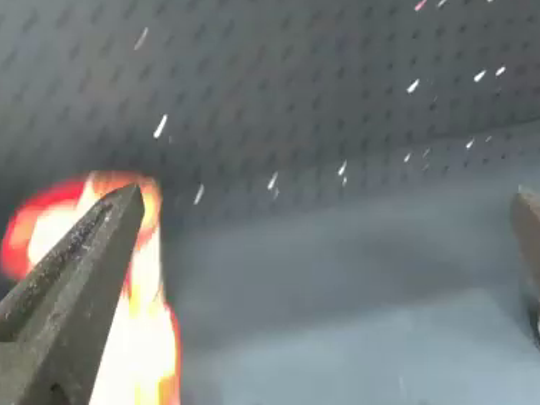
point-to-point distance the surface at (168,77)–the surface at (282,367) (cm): 25.2
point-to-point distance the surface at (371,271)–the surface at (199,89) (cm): 21.7
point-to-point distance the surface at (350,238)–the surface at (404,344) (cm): 13.2
